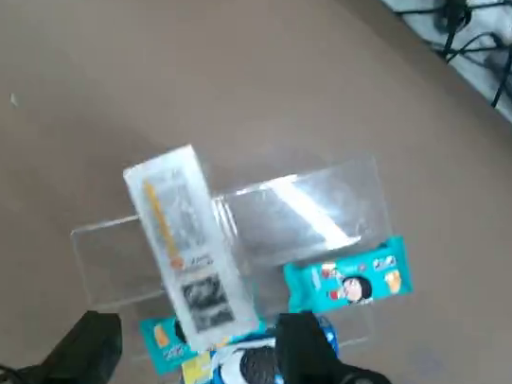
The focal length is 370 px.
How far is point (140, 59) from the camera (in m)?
0.474
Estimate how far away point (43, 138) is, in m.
0.482
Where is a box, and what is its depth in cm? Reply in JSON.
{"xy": [191, 256], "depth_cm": 17.7}
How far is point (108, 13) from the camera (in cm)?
47.0
